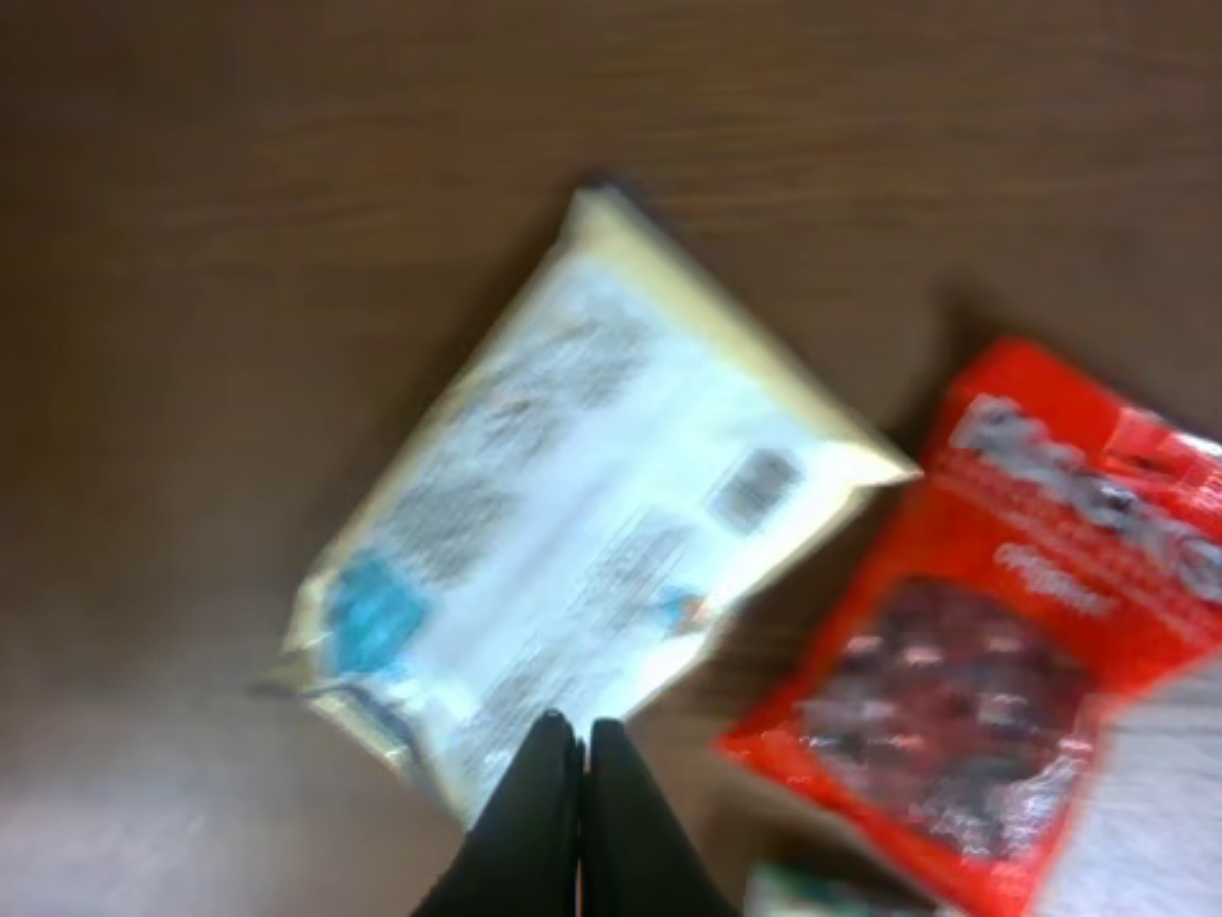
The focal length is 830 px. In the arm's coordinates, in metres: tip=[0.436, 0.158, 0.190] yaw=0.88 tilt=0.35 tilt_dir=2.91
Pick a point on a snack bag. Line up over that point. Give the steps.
Snack bag: pixel (1095, 548)
Going straight down, the gripper lands at: (664, 508)
Error right in the image ≈ 0.125 m
Error up in the image ≈ -0.008 m
Image right, in the arm's axes = (cos(yaw), sin(yaw)) = (cos(0.88), sin(0.88)) = (0.637, 0.771)
Image up, in the arm's axes = (-sin(yaw), cos(yaw)) = (-0.771, 0.637)
Move = error right · image right + error up · image up = 0.125 · (0.637, 0.771) + (-0.008) · (-0.771, 0.637) = (0.086, 0.091) m
Target = tip + move = (0.436, 0.158) + (0.086, 0.091) = (0.522, 0.249) m
Length of the move = √(0.086² + 0.091²) = 0.125 m
Lined up before the move (within 0.02 m)? 0.125 ≥ 0.02, so no
